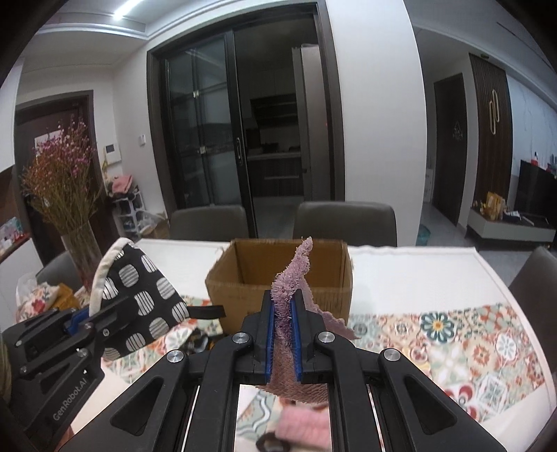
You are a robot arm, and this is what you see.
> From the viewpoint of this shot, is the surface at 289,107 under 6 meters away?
yes
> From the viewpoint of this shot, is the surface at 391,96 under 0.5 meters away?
no
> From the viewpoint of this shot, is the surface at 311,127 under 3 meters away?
yes
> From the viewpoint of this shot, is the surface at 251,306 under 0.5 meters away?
yes
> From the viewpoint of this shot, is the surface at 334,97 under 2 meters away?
yes
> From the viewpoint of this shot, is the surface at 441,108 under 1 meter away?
no
